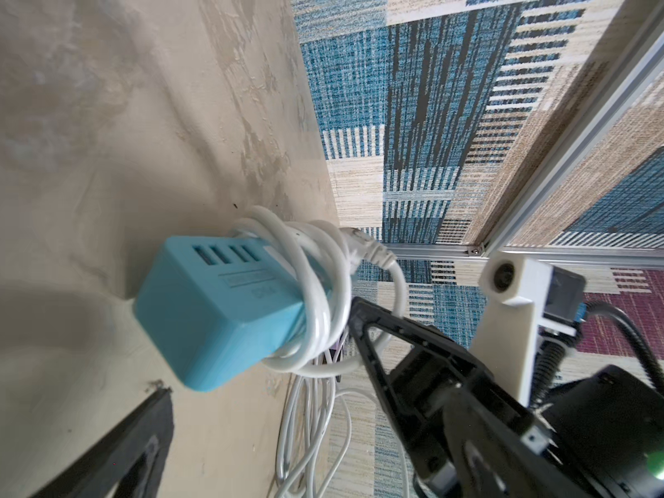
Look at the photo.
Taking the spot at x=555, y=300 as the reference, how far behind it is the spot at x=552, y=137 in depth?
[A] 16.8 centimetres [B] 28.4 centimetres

B

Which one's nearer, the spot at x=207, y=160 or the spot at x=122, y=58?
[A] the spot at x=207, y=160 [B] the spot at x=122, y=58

B

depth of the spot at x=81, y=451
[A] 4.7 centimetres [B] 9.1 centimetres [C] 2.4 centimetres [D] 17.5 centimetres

B

